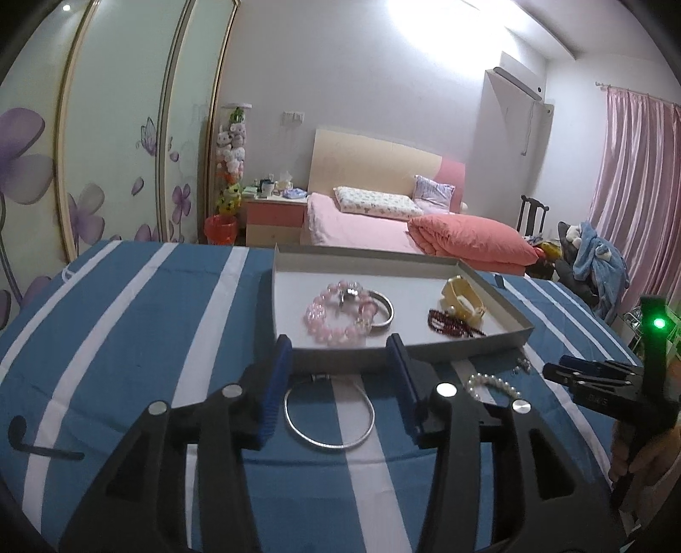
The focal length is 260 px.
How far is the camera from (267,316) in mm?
274

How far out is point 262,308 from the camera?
0.284 meters

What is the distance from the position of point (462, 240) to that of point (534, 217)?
1754 mm

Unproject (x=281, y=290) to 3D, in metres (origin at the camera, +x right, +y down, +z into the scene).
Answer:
(-0.073, 0.016, 0.320)

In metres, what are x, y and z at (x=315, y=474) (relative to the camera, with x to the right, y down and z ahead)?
(-0.016, 0.129, 0.136)

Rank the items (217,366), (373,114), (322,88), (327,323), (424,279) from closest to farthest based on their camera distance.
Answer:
(217,366) < (327,323) < (424,279) < (322,88) < (373,114)

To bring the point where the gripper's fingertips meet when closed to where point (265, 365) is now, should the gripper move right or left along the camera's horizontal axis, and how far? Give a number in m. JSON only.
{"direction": "left", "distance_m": 0.027}

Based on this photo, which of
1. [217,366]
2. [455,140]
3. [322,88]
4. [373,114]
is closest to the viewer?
[217,366]

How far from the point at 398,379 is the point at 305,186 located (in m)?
2.217

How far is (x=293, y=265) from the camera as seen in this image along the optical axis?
1.210ft

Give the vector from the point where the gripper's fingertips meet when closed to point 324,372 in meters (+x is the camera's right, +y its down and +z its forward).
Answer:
(-0.013, 0.047, 0.083)

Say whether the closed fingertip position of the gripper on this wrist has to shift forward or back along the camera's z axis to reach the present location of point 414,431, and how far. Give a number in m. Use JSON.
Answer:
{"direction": "back", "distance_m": 0.064}

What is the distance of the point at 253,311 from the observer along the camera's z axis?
0.277 meters

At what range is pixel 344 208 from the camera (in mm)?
1785

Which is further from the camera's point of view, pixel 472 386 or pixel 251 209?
pixel 251 209

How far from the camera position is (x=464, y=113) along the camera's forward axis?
78.17 inches

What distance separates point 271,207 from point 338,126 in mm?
900

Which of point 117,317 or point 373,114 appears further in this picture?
point 373,114

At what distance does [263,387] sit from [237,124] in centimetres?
207.5

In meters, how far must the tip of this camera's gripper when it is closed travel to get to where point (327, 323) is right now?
0.150

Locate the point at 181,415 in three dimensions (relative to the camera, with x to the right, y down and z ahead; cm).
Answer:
(-5.0, 4.4, 6.3)

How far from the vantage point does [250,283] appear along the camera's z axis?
1.059 ft

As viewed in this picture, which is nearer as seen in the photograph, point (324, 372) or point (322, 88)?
point (324, 372)

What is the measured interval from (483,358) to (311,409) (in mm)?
206

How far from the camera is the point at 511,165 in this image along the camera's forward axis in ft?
7.574

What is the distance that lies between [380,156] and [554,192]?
2.037 metres

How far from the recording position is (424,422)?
0.217 ft
